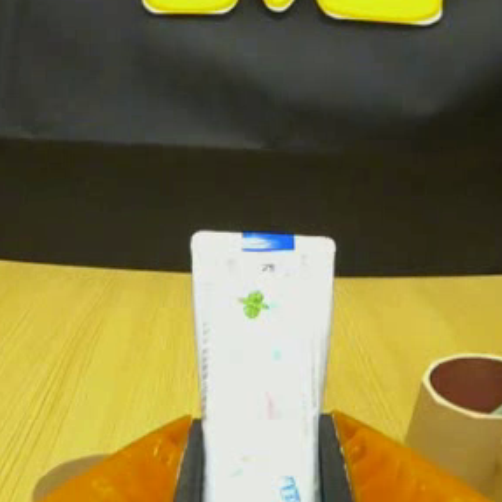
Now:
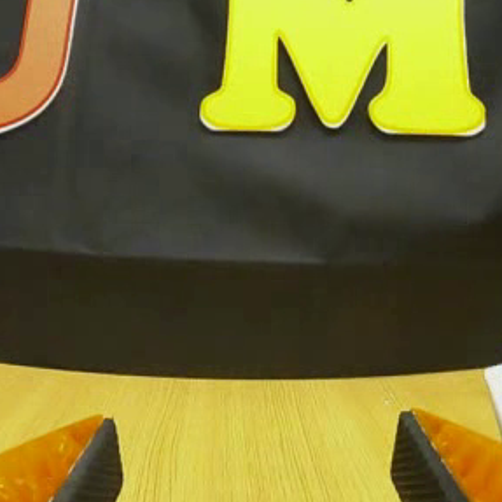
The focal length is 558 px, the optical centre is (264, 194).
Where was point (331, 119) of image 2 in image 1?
[276, 3]
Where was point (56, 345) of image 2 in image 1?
[1, 234]
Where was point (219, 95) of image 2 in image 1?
out of view
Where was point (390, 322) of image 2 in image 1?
[337, 218]
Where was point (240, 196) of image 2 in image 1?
[180, 82]
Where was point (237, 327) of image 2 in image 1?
[177, 217]
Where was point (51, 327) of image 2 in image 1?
out of view
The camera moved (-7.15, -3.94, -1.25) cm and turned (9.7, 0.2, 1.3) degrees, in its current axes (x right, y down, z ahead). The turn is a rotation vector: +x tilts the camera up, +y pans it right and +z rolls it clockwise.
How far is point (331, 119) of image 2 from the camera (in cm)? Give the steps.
In image 1: (276, 3)
Lens distortion: too large to triangulate
Depth: about 65.1 cm
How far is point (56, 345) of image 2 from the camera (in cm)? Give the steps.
In image 1: (1, 234)
Lens distortion: too large to triangulate
Depth: about 63.3 cm
